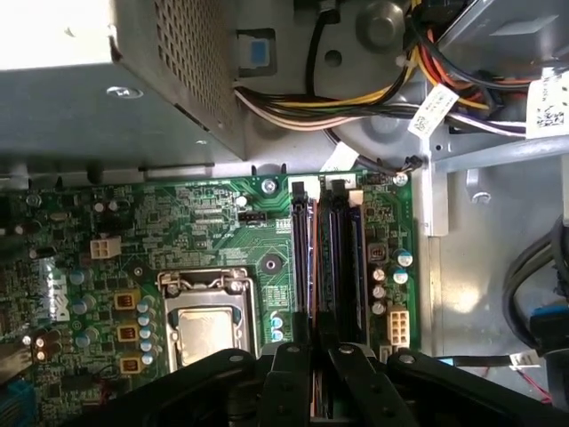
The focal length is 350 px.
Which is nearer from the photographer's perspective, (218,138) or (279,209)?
(218,138)

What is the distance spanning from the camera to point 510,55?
161mm

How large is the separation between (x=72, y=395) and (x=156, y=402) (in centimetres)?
16.4

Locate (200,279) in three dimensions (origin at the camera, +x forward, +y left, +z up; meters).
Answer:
(0.196, 0.047, -0.035)

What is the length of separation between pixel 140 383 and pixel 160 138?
156 mm

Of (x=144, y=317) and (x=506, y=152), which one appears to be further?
(x=144, y=317)

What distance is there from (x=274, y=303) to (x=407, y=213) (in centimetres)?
9.0

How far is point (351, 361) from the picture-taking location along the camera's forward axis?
0.108 m

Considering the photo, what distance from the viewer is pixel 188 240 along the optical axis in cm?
19.6

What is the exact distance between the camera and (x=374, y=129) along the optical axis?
202 millimetres

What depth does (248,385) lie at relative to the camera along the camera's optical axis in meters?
0.104

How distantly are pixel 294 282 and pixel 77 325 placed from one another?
0.418 feet

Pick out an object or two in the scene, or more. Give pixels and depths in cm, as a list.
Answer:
- white connector [397,328]: 18.7 cm
- power supply [134,72]: 5.7 cm

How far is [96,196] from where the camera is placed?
0.196 m

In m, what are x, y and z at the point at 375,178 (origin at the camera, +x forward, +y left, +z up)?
(0.192, -0.050, 0.021)

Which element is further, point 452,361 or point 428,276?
point 428,276

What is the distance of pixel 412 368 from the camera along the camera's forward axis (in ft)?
0.330

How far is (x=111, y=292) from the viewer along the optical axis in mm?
198
